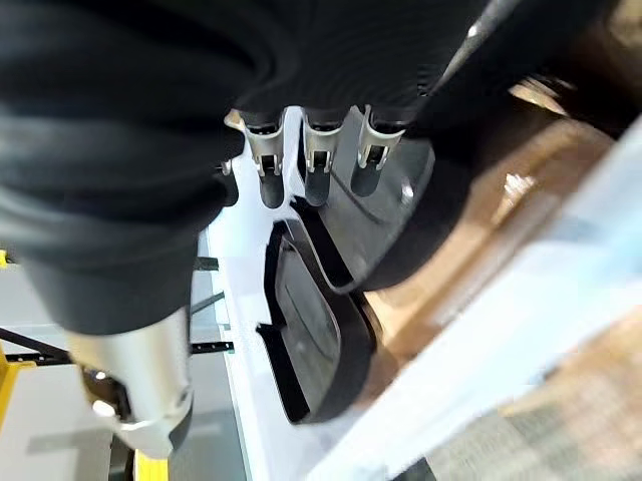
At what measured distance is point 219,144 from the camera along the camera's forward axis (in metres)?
0.059

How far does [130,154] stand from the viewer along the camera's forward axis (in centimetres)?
4.7

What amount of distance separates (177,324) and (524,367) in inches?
5.63

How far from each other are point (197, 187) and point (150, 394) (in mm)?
52

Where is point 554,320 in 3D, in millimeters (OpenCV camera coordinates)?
(93, 24, 119)

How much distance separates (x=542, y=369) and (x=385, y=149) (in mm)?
120

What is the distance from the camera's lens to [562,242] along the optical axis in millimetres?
105

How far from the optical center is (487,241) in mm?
178

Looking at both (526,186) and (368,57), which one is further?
(526,186)

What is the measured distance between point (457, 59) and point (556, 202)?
8.0cm

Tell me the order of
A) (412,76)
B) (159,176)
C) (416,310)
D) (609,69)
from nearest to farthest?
(159,176) → (412,76) → (609,69) → (416,310)

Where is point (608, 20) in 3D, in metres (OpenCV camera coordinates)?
(0.109, -0.085, 0.110)

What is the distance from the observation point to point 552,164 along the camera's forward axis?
5.96 inches

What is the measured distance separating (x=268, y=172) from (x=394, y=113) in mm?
74

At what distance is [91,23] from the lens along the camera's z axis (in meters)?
0.038

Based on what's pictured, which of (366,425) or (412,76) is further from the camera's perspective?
(366,425)

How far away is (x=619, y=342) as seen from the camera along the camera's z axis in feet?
0.421

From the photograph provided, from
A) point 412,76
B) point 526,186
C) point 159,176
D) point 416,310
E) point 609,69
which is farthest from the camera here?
point 416,310

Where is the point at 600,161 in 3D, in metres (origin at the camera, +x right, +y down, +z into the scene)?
(0.126, -0.041, 0.135)

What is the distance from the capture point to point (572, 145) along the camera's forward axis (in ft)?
0.473

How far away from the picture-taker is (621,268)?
0.103 meters

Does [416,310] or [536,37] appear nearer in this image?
[536,37]

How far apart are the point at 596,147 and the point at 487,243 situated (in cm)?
6.2
